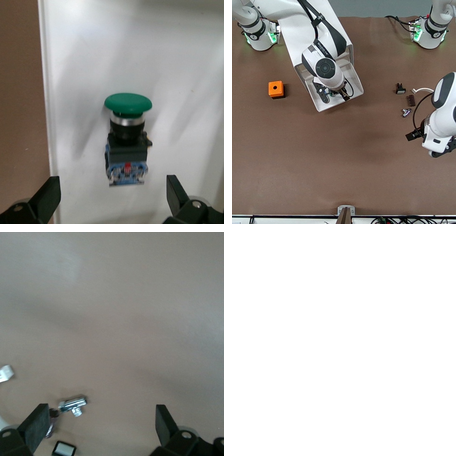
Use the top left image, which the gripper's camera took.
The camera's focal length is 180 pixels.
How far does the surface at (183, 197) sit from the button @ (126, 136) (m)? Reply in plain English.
The distance is about 0.064 m.
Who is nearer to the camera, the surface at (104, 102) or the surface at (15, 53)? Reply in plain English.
I'd say the surface at (104, 102).
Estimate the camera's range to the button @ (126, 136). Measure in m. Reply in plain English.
Roughly 0.154 m.
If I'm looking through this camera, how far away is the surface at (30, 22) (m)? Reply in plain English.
Roughly 0.209 m.
